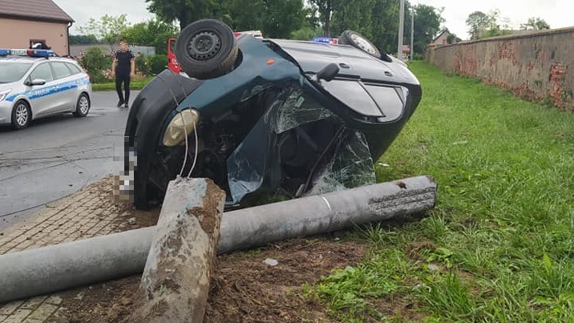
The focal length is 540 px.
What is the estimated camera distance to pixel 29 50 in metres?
12.8

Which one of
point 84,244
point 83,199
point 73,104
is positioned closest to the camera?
point 84,244

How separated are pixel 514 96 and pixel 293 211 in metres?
14.4

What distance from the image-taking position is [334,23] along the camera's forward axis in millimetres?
45905

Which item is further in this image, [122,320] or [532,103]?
[532,103]

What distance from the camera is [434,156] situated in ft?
22.8

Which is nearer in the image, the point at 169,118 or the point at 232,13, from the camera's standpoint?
the point at 169,118

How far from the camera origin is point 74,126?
1168 centimetres

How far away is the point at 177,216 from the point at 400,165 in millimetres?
4464

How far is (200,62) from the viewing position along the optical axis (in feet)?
14.4

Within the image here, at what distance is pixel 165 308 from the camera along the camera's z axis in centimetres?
230

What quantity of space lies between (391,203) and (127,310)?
2.15m

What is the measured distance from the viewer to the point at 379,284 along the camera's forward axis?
3.25m

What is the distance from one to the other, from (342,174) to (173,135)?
1467mm

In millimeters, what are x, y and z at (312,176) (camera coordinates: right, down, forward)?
(219, 131, 4697)

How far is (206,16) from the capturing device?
47.7 meters

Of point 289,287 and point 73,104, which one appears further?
point 73,104

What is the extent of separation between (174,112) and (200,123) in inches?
9.3

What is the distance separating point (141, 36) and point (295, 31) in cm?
1734

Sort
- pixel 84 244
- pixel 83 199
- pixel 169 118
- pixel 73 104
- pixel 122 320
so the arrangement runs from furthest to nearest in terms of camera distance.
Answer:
pixel 73 104
pixel 83 199
pixel 169 118
pixel 84 244
pixel 122 320

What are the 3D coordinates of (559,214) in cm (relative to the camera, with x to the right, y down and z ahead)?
(225, 44, 445)

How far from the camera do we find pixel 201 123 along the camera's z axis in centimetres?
442

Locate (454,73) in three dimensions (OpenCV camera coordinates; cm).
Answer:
(943, -496, 3024)
